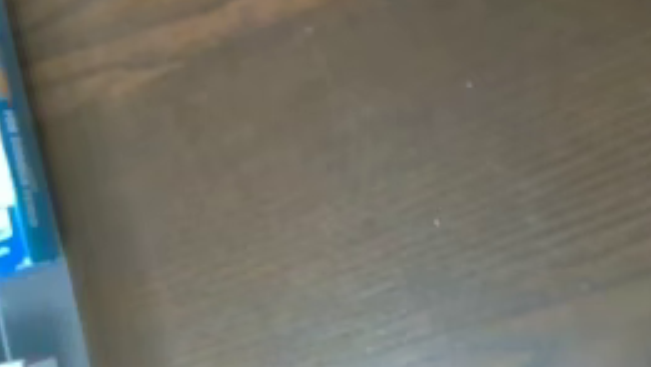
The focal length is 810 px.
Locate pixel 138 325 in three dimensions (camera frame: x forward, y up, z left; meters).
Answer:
(0.394, -0.066, 0.088)

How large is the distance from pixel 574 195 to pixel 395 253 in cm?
8.2

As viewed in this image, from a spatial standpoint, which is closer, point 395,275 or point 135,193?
point 395,275

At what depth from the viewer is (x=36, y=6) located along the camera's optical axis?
414mm

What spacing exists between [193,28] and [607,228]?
212mm

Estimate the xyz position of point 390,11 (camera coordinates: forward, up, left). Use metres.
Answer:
(0.371, 0.080, -0.030)

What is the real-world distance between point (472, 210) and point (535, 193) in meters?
0.028

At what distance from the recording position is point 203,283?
15.26 inches

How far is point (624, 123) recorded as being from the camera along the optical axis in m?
0.347

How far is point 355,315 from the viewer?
1.216 ft

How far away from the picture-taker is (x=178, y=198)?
0.392m

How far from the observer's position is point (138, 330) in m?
0.394

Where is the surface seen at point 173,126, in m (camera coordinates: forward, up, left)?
(0.394, 0.028, 0.074)

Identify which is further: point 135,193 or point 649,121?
point 135,193

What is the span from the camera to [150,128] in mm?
397

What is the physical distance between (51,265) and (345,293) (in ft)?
0.481

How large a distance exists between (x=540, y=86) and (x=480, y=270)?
8.5 centimetres

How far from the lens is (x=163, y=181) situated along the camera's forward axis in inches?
15.51

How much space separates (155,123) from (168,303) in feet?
0.281

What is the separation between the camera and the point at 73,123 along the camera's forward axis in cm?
40.6
